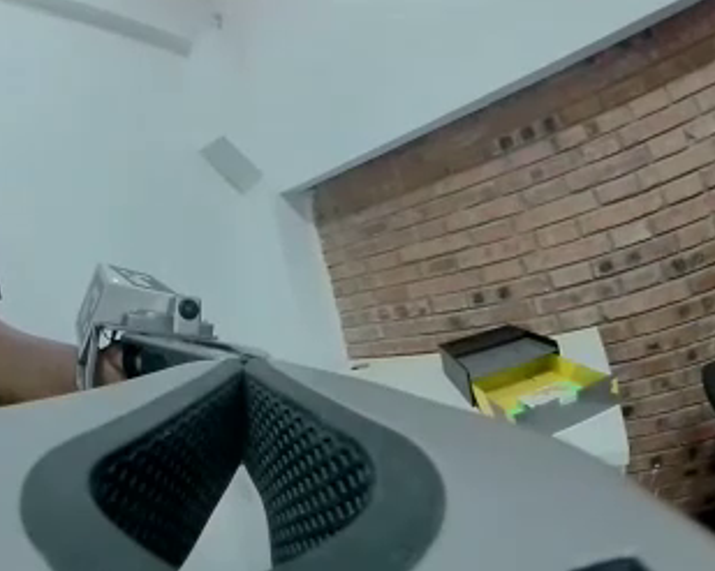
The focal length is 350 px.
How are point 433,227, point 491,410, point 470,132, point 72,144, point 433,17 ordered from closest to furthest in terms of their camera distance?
point 491,410, point 72,144, point 433,17, point 470,132, point 433,227

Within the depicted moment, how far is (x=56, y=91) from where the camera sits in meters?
0.68

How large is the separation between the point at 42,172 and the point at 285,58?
3.155ft

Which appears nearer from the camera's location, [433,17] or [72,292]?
[72,292]

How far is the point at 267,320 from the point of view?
1.23 metres

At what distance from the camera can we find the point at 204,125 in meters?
1.16

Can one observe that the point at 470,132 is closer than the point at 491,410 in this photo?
No

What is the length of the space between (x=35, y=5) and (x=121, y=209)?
80.0 centimetres

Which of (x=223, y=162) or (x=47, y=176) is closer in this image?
(x=47, y=176)

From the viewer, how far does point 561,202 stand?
0.96 metres

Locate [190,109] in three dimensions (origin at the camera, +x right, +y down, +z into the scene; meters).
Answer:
(-0.617, -0.663, 1.111)

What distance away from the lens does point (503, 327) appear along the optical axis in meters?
0.99

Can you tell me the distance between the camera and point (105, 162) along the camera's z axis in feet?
2.69

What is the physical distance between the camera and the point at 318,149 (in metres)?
1.14

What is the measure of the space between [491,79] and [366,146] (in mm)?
415

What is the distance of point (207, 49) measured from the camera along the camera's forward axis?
1184 mm

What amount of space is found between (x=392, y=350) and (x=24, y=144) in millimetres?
1341

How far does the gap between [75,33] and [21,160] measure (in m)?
0.54

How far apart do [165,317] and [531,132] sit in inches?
42.39

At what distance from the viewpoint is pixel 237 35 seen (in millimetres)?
1223

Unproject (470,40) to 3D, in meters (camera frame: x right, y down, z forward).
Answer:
(0.357, -0.651, 0.844)

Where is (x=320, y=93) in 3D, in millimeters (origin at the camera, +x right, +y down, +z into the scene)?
(-103, -658, 1094)

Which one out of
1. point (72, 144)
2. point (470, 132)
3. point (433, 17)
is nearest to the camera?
point (72, 144)
